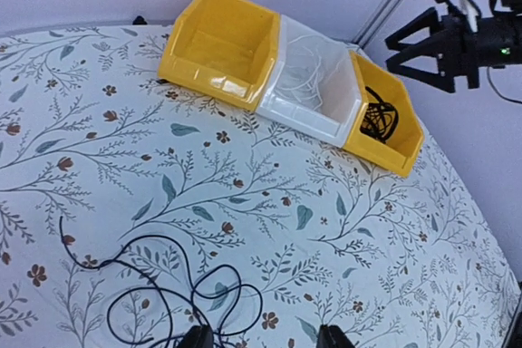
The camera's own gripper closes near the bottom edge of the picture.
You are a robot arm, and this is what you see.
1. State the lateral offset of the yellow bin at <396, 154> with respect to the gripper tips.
Right: 18.3 centimeters
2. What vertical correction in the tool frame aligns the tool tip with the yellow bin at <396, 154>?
Down: 5.2 centimeters
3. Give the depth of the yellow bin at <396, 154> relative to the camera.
40.5 centimeters
